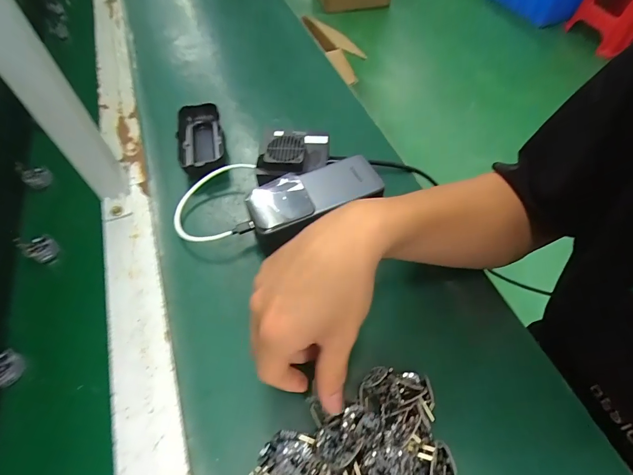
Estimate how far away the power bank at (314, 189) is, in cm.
33.7
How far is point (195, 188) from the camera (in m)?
0.353
